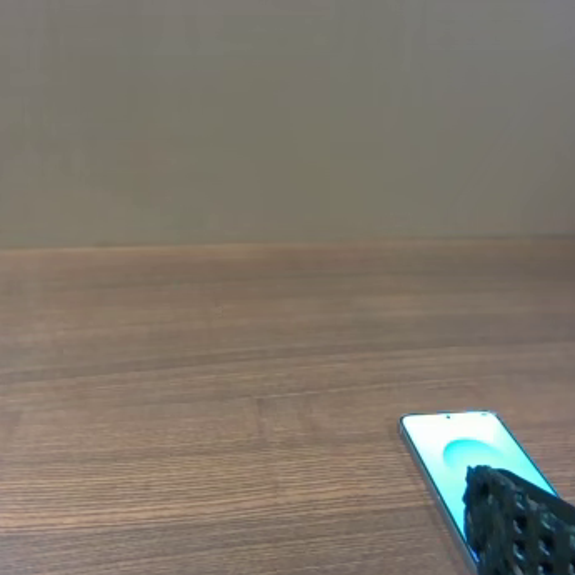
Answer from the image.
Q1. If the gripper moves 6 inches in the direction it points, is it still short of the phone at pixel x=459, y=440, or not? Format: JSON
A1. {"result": true}

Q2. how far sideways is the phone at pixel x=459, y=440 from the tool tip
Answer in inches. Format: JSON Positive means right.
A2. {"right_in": 5.9}

